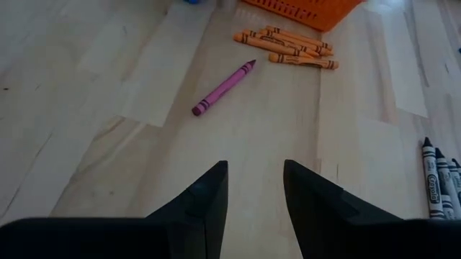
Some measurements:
Considering the orange basket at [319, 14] and the orange crayon at [276, 57], the one nearest the gripper tips turns out to be the orange crayon.
The sideways and vertical offset from the gripper's axis to the grey crayon at [447, 186] is 19.2 cm to the right and 7.1 cm down.
The depth of the grey crayon at [447, 186] is 21.9 cm.
